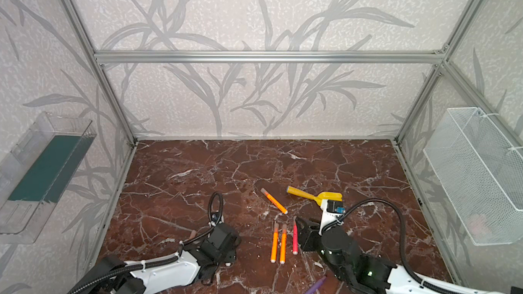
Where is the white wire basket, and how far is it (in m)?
(495, 194), 0.646 m
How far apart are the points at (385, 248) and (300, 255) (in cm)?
29.0
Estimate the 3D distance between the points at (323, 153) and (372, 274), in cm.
66.7
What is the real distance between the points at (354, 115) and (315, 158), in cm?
25.5
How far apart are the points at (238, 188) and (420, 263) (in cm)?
65.4
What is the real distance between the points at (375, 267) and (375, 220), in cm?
43.5
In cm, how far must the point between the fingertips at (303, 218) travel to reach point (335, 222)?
14.0
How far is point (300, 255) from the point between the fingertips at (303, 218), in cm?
17.2
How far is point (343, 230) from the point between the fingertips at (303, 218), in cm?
20.3
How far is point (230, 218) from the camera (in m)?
0.99
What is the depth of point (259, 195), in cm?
105.3
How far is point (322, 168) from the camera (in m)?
1.14
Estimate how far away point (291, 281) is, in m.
0.85
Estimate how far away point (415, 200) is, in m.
1.05
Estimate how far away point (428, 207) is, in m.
1.08
